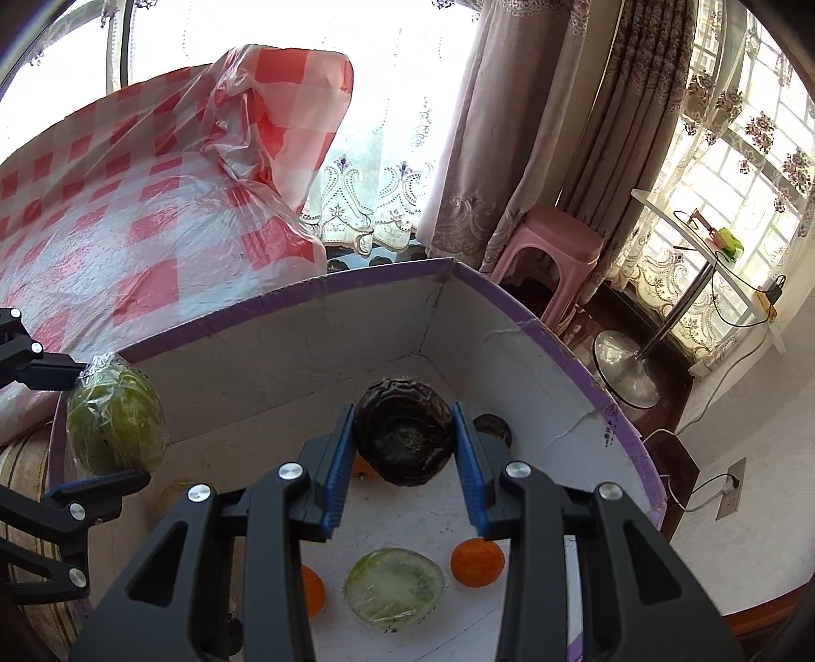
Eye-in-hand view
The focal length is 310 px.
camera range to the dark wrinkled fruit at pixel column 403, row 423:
105 mm
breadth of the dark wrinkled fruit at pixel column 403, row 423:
38 mm
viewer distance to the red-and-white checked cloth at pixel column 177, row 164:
327 mm
